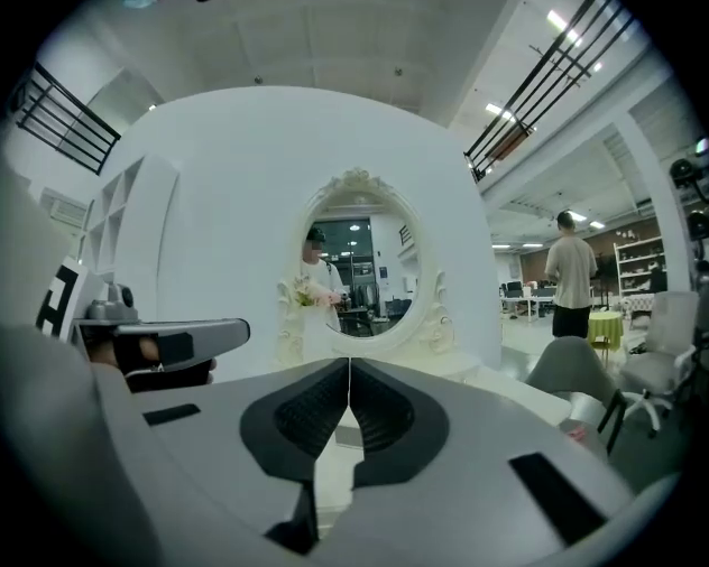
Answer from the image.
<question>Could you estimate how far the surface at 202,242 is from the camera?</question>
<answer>Depth: 57.8 centimeters.</answer>
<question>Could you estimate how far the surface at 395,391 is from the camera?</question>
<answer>Depth: 6.6 centimeters.</answer>
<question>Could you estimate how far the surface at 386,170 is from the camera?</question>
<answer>Depth: 62.0 centimeters.</answer>
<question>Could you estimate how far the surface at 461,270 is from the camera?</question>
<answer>Depth: 61.1 centimeters.</answer>
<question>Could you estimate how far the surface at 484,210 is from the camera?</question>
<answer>Depth: 67.5 centimeters.</answer>
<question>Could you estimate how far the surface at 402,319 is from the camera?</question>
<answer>Depth: 60.5 centimeters.</answer>
